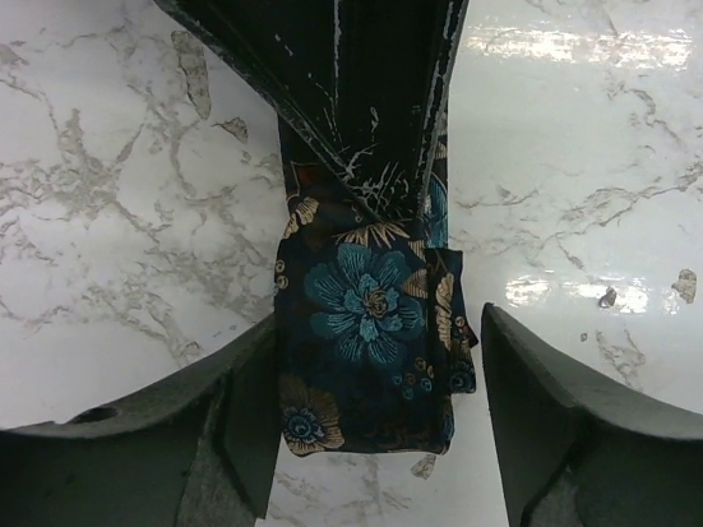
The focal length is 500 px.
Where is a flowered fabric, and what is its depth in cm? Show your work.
Position in the image: (375, 337)
Edges: (275, 289), (460, 285)
Size in the image = √((460 - 275)² + (289 - 285)²) = 185 px
Real size ≈ 4.9 cm
Depth = focal length · real size / size in the image = 500 · 4.9 / 185 = 13.2 cm
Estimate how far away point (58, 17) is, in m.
0.15
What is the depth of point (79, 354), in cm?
16.9
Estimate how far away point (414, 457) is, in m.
0.17
